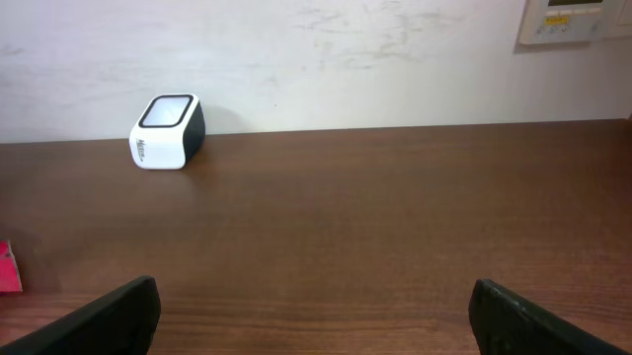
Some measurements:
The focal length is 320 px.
[INFO] range to the point at (592, 249): 32.0 centimetres
[INFO] farther from lens, the point at (325, 338) or the point at (232, 41): the point at (232, 41)
[INFO] measured depth of the point at (196, 43): 54.5 centimetres
[INFO] the point at (517, 247) / the point at (325, 338) distance: 22.3 centimetres
[INFO] the point at (70, 86) distance from the point at (592, 249): 81.8 centimetres
[INFO] the point at (70, 86) depth: 59.1 centimetres
